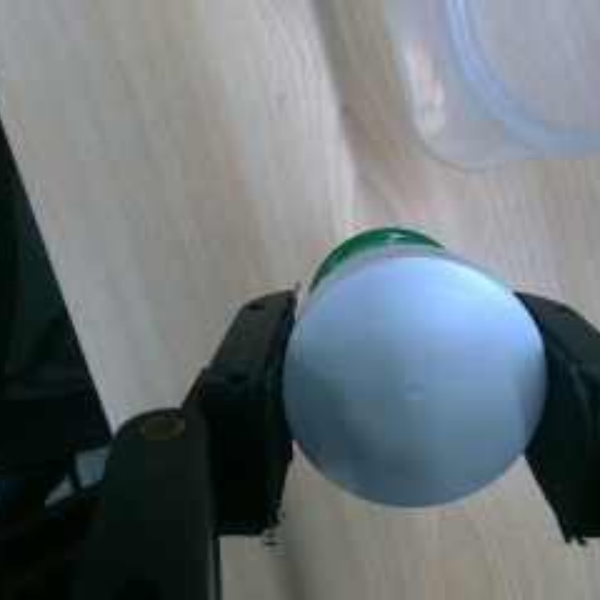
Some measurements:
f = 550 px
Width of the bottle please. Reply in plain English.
Just about 40 mm.
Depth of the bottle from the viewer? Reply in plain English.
80 mm, roughly.
